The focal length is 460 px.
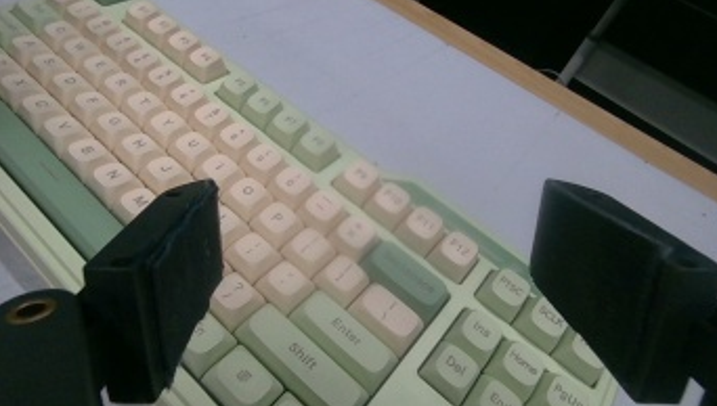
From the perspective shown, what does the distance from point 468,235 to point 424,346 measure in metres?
0.063

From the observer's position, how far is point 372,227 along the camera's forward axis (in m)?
0.201

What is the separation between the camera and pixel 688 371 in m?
0.072

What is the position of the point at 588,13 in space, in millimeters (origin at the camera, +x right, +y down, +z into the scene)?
(724, -600, 1450)

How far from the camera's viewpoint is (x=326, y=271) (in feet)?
0.607

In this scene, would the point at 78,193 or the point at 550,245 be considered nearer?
the point at 550,245

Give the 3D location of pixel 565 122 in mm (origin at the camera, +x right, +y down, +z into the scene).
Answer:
(174, -68, 390)

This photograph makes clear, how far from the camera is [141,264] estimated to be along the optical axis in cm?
6.5

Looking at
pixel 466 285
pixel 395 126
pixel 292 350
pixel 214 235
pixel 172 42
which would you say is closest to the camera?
pixel 214 235

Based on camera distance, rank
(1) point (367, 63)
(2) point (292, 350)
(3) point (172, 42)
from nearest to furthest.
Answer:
(2) point (292, 350), (3) point (172, 42), (1) point (367, 63)

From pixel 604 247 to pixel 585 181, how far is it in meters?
0.285

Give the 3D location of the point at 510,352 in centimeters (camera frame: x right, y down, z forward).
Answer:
(5.8, 5.7, 17.8)

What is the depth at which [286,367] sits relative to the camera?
0.156 metres

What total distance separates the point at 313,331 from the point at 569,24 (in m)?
1.636

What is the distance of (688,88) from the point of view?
4.548 feet

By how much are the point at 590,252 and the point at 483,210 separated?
204mm

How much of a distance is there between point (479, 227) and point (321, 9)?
28.1 centimetres

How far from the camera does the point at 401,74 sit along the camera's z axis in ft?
1.216

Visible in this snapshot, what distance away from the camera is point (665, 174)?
375mm

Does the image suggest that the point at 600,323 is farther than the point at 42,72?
No

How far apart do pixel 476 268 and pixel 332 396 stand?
0.299ft

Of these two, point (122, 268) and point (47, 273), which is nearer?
point (122, 268)

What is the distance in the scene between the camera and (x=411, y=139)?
31.5 centimetres
